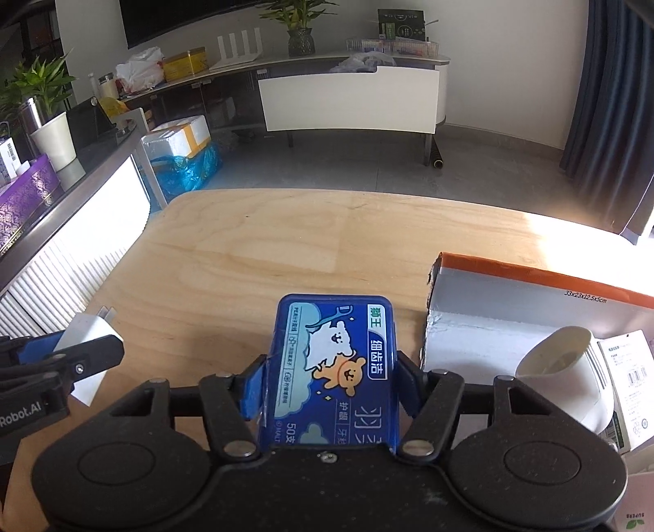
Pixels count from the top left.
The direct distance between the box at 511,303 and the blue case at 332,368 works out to 12.4cm.
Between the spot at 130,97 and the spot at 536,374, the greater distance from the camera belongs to the spot at 130,97.
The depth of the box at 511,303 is 16.3cm.
